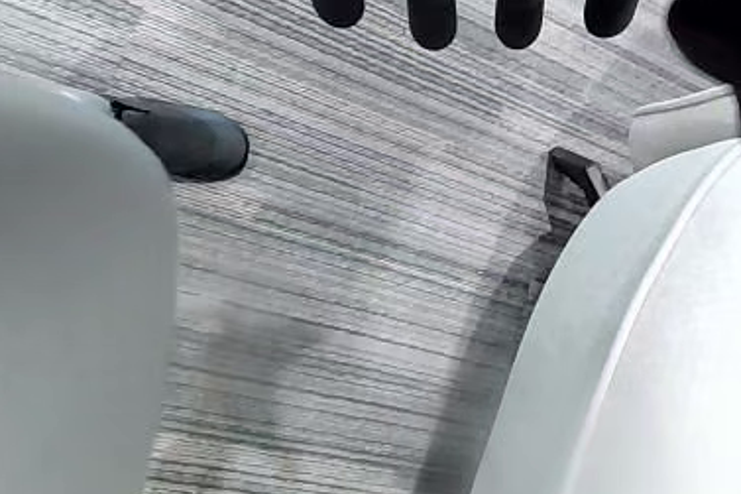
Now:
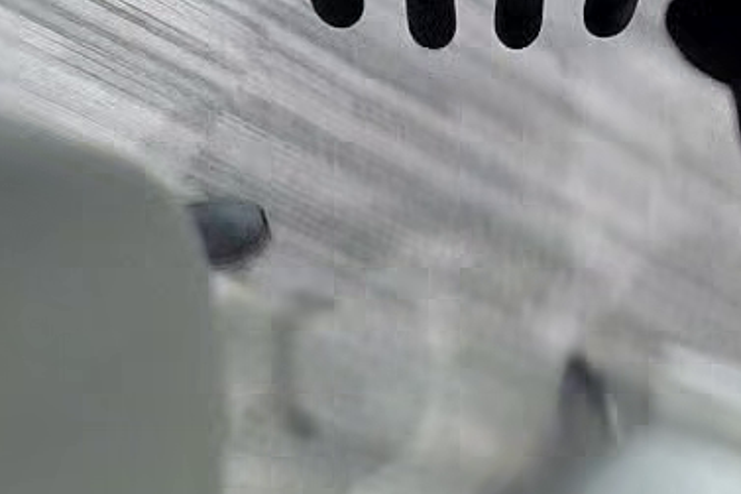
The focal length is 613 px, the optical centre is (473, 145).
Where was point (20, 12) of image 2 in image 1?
out of view
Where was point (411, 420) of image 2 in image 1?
[410, 210]
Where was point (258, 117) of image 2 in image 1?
out of view
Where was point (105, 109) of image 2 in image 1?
out of view
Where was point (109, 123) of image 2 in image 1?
out of view
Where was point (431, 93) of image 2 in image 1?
out of view
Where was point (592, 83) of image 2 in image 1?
out of view
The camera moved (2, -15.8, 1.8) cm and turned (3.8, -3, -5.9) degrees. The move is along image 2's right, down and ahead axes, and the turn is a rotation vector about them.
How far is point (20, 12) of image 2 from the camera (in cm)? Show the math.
Match in image 1: out of view, so can't triangulate
Estimated depth: about 50.2 cm
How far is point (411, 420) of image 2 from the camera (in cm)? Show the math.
Match in image 1: (410, 210)
Lens distortion: small
With the camera's turn undone = (410, 210) rotated by (-3.8, 3, 5.9) degrees = (433, 246)
Shift in y = 246 - 420 = -174 px
Pixels from centre = 246 - 145 = 101 px
Depth = (focal length * move down - pixels from centre * move ahead) / shift = (613 * (-15.8) - 101 * 1.8) / (-174) = (-9685.4 - 181.8) / (-174) = -9867.2 / (-174) = 56.7 cm
